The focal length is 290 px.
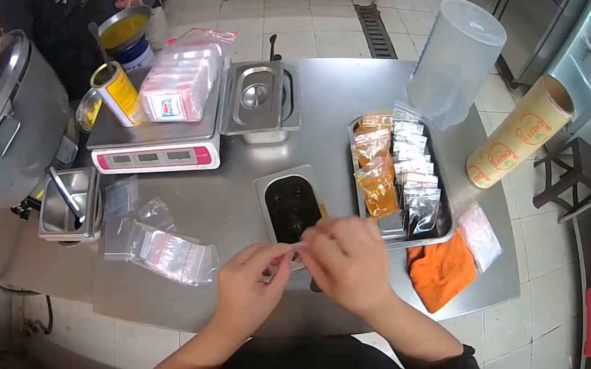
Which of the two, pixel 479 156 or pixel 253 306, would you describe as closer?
pixel 253 306

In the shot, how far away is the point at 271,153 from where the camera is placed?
2.206 ft

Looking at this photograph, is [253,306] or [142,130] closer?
[253,306]

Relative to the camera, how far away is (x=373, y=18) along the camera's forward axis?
2095 mm

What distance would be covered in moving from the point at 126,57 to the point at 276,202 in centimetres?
183.5

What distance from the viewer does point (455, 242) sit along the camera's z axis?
534mm

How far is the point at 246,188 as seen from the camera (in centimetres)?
62.6

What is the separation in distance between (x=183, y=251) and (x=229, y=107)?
0.311m

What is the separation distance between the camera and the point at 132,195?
60.3cm

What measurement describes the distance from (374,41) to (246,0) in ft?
4.048

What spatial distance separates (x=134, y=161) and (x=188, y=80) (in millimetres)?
225

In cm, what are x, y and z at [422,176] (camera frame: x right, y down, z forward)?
(26.4, -1.4, 56.4)

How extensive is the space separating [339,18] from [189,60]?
1961 mm

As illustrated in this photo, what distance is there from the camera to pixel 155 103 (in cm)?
51.8

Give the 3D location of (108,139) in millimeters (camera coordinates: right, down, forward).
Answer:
(-429, -99, 559)

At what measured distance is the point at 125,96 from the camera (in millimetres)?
494

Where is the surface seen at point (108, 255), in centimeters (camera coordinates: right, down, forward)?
(-41.3, 16.6, 53.6)

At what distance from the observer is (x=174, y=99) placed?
1.672 ft

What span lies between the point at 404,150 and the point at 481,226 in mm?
250

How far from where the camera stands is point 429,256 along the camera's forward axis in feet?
1.739
